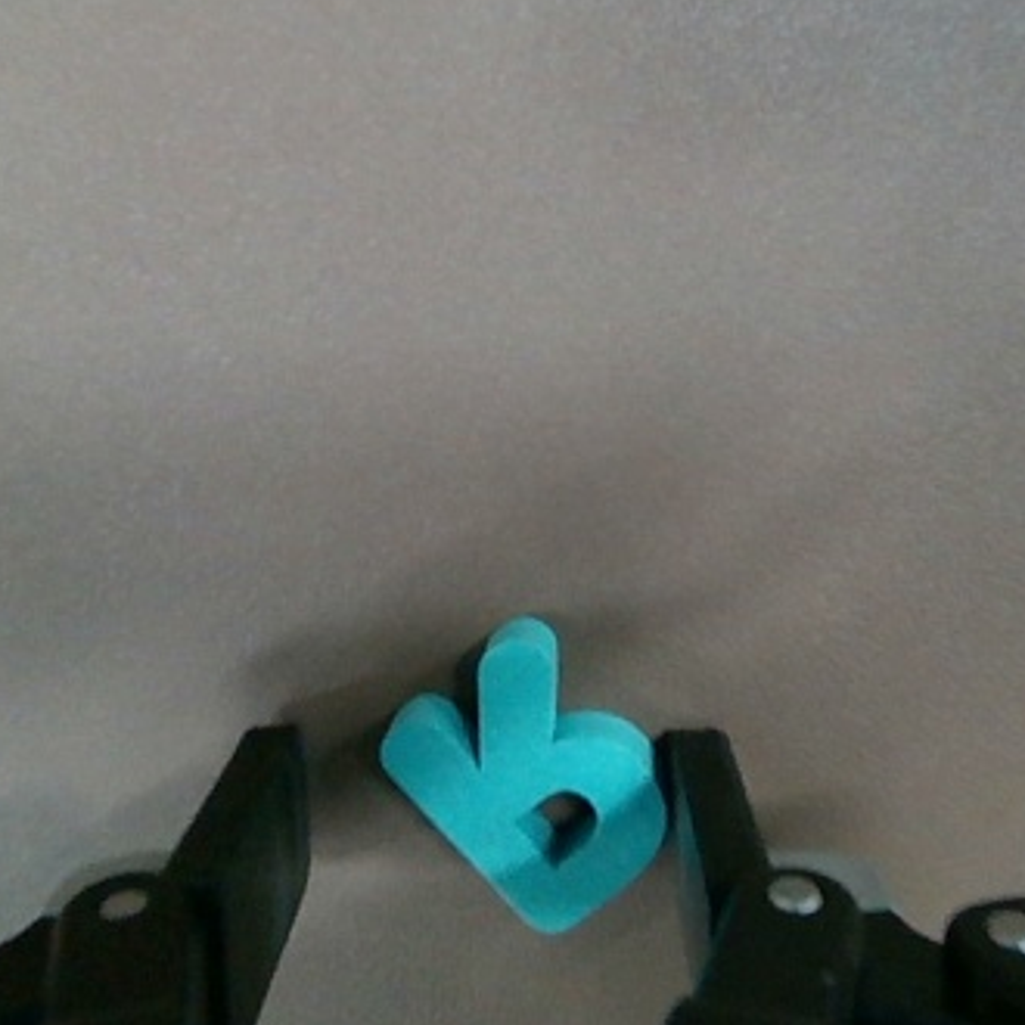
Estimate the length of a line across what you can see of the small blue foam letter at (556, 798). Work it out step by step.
Actual size ≈ 3.0 cm
Endpoints: (475, 709), (632, 882)
Apparent size = sqrt((632 - 475)^2 + (882 - 709)^2) = 234 px
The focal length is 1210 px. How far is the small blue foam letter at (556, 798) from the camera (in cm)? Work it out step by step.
Distance = focal length * actual size / apparent size = 1210 * 3.0 / 234 = 15.5 cm
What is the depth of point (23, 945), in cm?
11.5
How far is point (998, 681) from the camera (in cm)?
15.2
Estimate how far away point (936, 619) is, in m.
0.151
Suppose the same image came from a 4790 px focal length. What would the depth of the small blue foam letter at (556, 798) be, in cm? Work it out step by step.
Distance = focal length * actual size / apparent size = 4790 * 3.0 / 234 = 61.4 cm
